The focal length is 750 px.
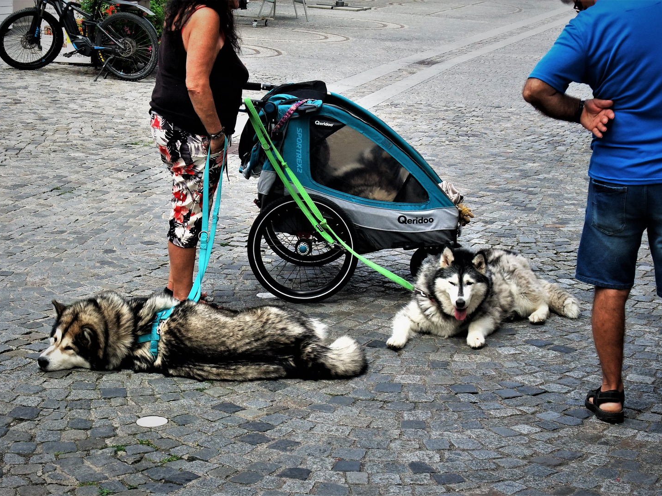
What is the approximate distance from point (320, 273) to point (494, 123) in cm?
624

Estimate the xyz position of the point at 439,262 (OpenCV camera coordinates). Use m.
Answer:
(0.71, 0.10, 4.91)

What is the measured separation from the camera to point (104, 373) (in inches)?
168

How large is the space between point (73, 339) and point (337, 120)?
2.27 meters

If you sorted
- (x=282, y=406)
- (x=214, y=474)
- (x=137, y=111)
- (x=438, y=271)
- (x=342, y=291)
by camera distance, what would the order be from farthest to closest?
(x=137, y=111) → (x=342, y=291) → (x=438, y=271) → (x=282, y=406) → (x=214, y=474)

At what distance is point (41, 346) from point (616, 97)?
353 centimetres

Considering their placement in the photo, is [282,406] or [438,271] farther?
[438,271]

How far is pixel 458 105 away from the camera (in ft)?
40.0

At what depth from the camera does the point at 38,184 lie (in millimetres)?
7801

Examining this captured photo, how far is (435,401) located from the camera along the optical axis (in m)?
4.08

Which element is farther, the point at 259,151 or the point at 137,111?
the point at 137,111

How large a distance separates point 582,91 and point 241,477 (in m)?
11.7

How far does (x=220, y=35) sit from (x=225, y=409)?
2218 millimetres

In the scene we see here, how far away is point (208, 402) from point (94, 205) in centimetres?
393

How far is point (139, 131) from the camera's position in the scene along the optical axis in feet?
32.9

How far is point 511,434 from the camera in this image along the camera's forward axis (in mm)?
3757

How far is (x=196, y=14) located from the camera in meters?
4.36

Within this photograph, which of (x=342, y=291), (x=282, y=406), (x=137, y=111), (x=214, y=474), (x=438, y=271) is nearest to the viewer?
(x=214, y=474)

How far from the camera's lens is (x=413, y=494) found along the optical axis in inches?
128

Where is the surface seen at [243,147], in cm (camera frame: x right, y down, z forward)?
(-61, -71, 523)

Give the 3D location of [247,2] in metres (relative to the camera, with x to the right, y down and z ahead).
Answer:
(-2.54, -7.42, 22.64)

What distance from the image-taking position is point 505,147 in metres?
9.96

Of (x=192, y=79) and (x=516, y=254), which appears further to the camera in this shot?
(x=516, y=254)
